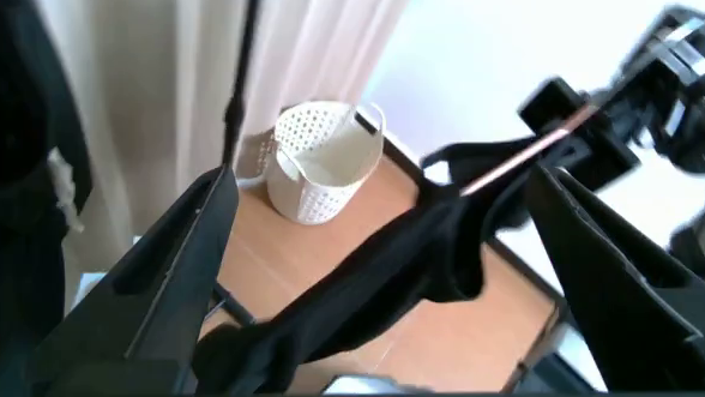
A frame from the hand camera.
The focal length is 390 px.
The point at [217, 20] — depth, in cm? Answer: 73 cm from the camera.
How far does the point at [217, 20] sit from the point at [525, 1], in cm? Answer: It comes to 100 cm.
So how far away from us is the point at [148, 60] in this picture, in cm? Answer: 65 cm, roughly.
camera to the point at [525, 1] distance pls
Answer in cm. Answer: It's 123 cm away.
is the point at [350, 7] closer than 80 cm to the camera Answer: Nope
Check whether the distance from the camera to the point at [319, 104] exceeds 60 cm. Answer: Yep
